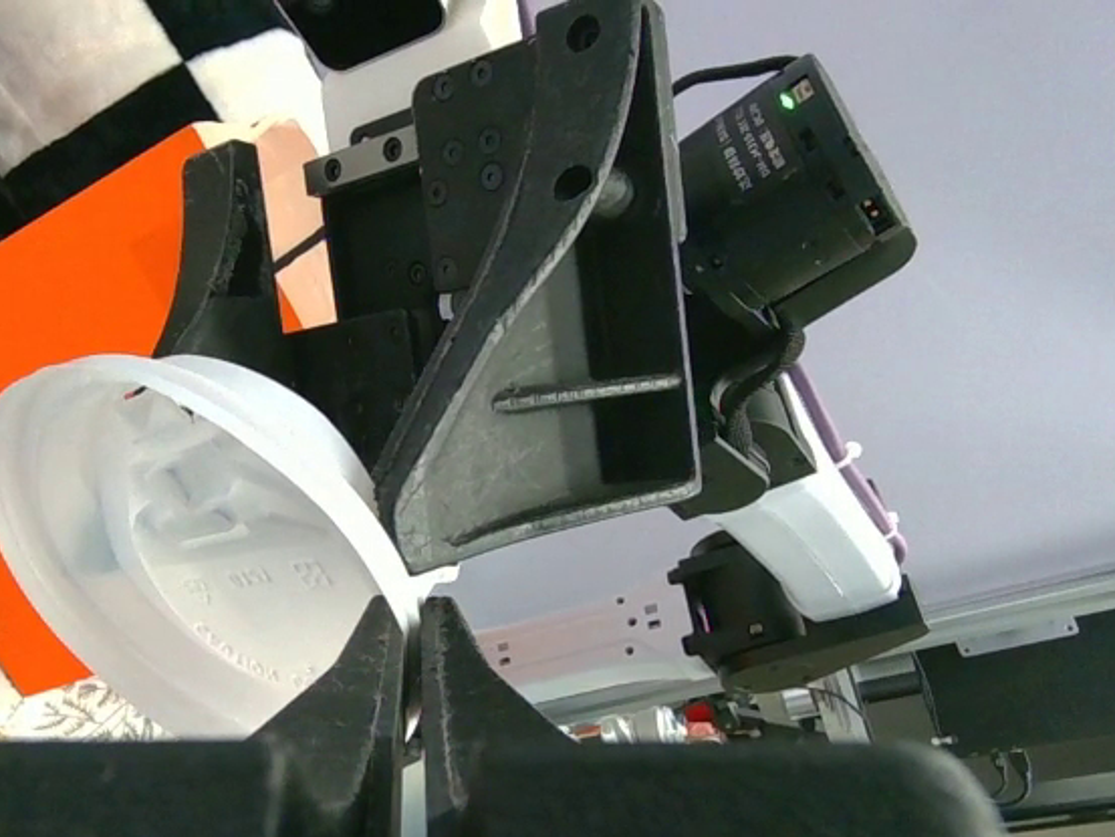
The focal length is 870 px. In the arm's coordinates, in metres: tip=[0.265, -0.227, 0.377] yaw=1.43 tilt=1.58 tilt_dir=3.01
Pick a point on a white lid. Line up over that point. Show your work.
White lid: at (192, 543)
Where the gripper would land: (147, 690)
Offset right in the picture ≈ -0.014 m, ignoring height (the point only appears right of the landing spot because of the viewpoint)
Offset up in the picture ≈ 0.020 m
Picture right, in the arm's axes = (cos(yaw), sin(yaw)) = (cos(1.43), sin(1.43)) = (0.140, 0.990)
Picture up, in the arm's axes = (-sin(yaw), cos(yaw)) = (-0.990, 0.140)
Move = offset right * picture right + offset up * picture up = -0.014 * (0.140, 0.990) + 0.020 * (-0.990, 0.140) = (-0.022, -0.011) m
New position = tip + move = (0.265, -0.227) + (-0.022, -0.011) = (0.243, -0.238) m
Length of the move = sqrt((-0.022)^2 + (-0.011)^2) = 0.025 m
Already lined up (within 0.02 m)? 0.025 >= 0.02, so no
